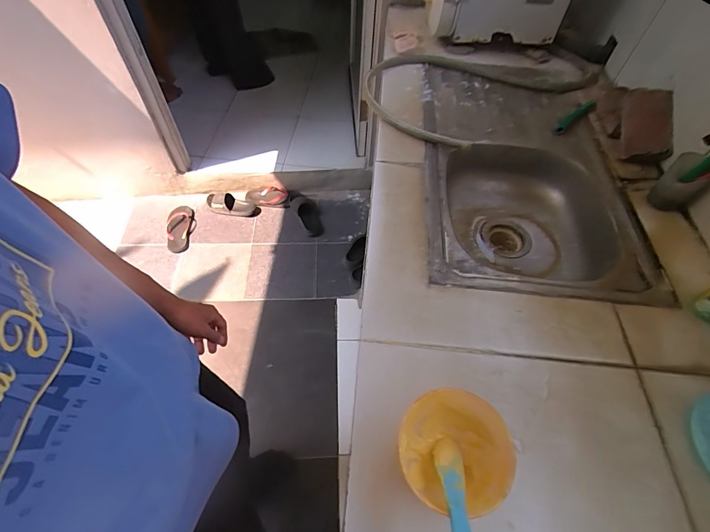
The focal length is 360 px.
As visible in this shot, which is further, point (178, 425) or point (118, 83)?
point (118, 83)

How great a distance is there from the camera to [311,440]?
3.947 ft

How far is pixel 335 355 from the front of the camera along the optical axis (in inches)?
53.51

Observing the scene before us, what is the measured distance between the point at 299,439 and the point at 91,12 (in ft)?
5.013

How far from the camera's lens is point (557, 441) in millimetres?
458

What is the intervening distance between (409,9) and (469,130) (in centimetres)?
60.4

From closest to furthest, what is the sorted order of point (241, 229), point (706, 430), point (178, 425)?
1. point (178, 425)
2. point (706, 430)
3. point (241, 229)

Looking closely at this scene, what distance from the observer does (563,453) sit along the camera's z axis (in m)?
0.450

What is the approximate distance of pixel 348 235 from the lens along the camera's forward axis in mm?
1695

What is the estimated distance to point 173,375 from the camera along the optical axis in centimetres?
35.1

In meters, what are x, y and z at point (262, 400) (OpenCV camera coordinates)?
(-0.330, 0.477, 1.285)

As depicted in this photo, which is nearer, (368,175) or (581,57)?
(581,57)

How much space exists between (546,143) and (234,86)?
1.878 metres

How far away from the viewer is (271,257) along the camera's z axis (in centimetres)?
164.3

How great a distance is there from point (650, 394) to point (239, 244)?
1.537 metres

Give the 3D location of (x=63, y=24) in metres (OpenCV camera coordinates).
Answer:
(-0.929, -0.770, 1.152)

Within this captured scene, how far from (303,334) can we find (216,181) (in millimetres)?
895

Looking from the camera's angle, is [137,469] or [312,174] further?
[312,174]

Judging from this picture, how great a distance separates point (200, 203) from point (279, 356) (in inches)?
35.02

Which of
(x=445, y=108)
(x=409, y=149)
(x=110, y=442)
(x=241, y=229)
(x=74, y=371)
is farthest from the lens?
(x=241, y=229)

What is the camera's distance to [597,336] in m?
0.539

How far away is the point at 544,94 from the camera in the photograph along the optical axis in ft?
2.977

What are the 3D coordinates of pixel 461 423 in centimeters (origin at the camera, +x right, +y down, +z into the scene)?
(12.6, 18.7, 43.1)
